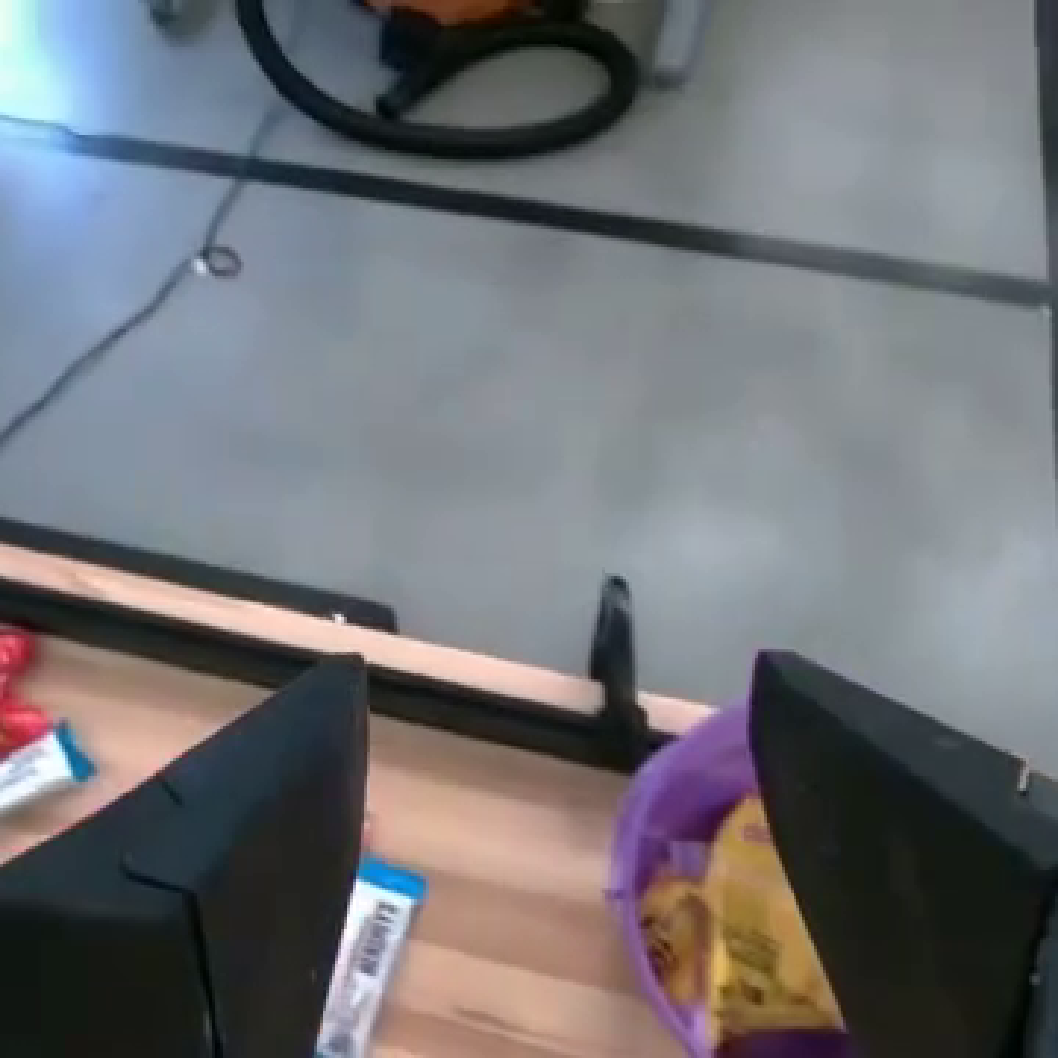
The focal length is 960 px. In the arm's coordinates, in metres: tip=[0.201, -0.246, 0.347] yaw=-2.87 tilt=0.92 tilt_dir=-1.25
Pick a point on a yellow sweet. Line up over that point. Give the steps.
Yellow sweet: at (745, 927)
Spot straight below the gripper: (551, 1015)
Error right in the image ≈ 0.081 m
Error up in the image ≈ 0.029 m
Image right, in the arm's axes = (cos(yaw), sin(yaw)) = (cos(-2.87), sin(-2.87)) = (-0.963, -0.268)
Image up, in the arm's axes = (-sin(yaw), cos(yaw)) = (0.268, -0.963)
Move = error right · image right + error up · image up = 0.081 · (-0.963, -0.268) + 0.029 · (0.268, -0.963) = (-0.070, -0.050) m
Target = tip + move = (0.201, -0.246) + (-0.070, -0.050) = (0.131, -0.296) m
Length of the move = √((-0.070)² + (-0.050)²) = 0.086 m
Lined up already (within 0.02 m)? 0.086 ≥ 0.02, so no
